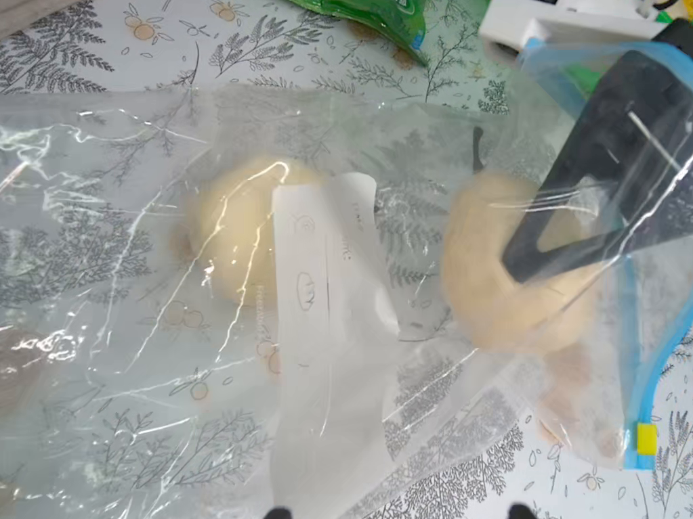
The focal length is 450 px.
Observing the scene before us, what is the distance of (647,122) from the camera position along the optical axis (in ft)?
0.490

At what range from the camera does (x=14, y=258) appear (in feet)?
0.824

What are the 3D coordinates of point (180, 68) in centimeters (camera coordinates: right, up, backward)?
(-10.7, 11.8, -31.6)

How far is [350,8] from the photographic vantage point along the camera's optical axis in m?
0.349

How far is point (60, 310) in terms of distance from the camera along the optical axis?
0.810 ft

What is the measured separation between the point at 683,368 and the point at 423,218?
227 mm

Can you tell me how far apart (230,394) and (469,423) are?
0.460ft

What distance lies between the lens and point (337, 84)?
1.129 feet

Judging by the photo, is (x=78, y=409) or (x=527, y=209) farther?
(x=78, y=409)

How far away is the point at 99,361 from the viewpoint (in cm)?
24.2

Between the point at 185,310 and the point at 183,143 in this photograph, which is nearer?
the point at 185,310

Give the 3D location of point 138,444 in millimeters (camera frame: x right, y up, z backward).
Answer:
(-99, -85, -232)

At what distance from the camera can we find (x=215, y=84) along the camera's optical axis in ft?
1.044

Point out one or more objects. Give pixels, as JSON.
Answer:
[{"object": "dark stem", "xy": [477, 148]}, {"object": "clear plastic zip-top bag", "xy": [444, 399]}]

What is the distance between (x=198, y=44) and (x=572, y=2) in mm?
240

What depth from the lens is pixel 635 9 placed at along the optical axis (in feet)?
0.634

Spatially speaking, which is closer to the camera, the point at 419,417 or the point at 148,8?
the point at 419,417
